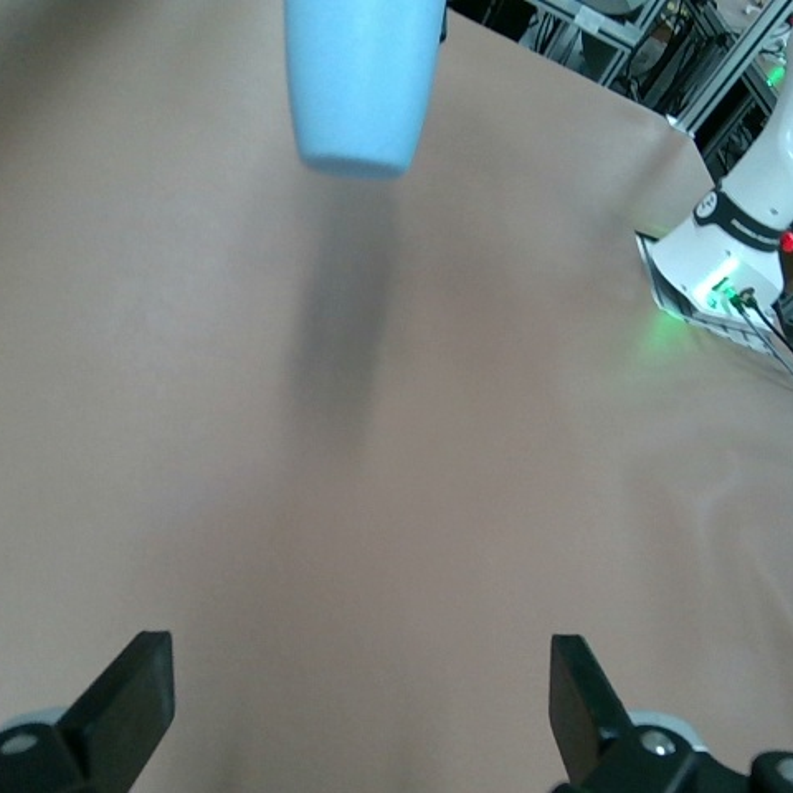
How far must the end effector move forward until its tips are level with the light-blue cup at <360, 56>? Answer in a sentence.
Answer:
Along where the gripper points, the separation between its tips and the light-blue cup at <360, 56> is 17.7 centimeters.
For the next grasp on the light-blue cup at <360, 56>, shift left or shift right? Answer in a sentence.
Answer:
For alignment with the light-blue cup at <360, 56>, the direction of travel is left.
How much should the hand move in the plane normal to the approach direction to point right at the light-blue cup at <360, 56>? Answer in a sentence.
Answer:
Aligning the claw with the light-blue cup at <360, 56> in the gripper frame takes 1.2 centimeters to the left and 22.3 centimeters up.
